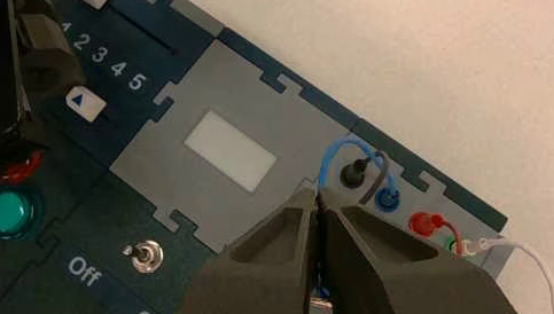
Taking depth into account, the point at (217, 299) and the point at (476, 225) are 22.4 cm apart.
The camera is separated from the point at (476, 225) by 26.7 cm.
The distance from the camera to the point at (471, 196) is 27.1 cm.
